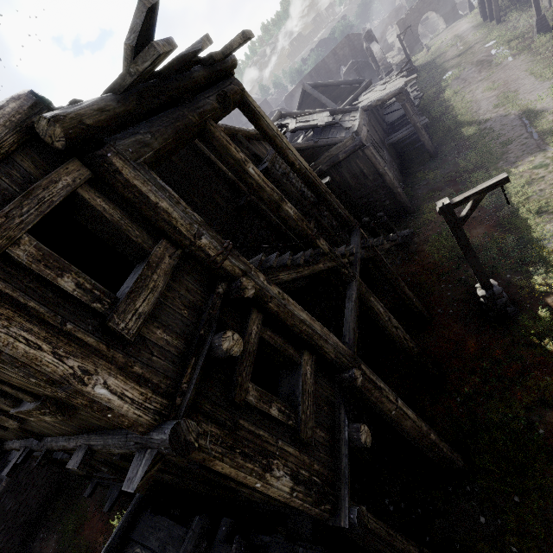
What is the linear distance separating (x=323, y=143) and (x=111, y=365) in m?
15.2

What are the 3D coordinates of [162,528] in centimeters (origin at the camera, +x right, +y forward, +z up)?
(-196, 478, -436)

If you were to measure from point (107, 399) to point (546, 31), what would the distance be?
103 ft

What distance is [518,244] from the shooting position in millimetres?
10344

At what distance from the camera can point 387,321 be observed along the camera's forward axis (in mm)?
7477

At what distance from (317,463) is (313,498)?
423 mm

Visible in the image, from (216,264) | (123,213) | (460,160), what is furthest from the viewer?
(460,160)

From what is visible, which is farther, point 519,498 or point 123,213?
point 519,498

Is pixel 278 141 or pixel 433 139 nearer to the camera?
pixel 278 141

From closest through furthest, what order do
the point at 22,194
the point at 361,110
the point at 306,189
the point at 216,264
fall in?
the point at 22,194 → the point at 216,264 → the point at 306,189 → the point at 361,110

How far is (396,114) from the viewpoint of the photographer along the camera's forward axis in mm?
22062

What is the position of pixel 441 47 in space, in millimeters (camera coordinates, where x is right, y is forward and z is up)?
(19310, 32438, 26812)

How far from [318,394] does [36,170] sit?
185 inches

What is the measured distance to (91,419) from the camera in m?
3.03

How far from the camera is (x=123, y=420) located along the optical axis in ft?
8.39

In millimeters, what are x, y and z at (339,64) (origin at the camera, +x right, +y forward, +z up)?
(11307, 49906, 38287)

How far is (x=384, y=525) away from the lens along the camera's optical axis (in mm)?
4348

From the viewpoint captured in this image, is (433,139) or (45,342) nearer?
(45,342)

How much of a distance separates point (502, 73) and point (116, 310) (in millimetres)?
27813

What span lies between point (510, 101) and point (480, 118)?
1.48 metres

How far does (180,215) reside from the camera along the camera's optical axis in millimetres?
3635

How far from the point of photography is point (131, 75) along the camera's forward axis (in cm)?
319

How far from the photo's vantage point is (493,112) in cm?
1680
